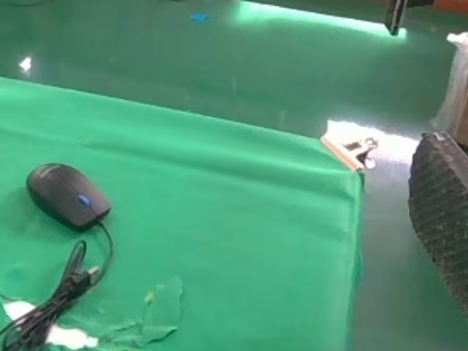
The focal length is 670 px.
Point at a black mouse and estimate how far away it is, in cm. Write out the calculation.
Pixel: (68, 197)
Endpoints: (48, 213), (86, 176)
Apparent size = √((86 - 48)² + (213 - 176)²) = 53 px
Physical size ≈ 6.1 cm
Depth = focal length × physical size / apparent size = 670 × 6.1 / 53 = 77.1 cm
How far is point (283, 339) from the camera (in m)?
0.632
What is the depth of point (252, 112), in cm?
238.4
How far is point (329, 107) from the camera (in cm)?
241.1
